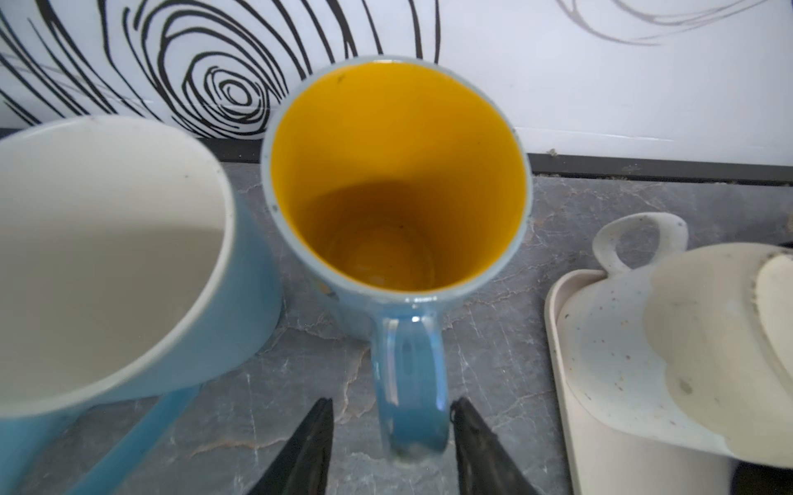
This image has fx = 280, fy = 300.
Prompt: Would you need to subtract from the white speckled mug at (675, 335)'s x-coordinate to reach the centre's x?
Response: yes

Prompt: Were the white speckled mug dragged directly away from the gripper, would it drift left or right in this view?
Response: right

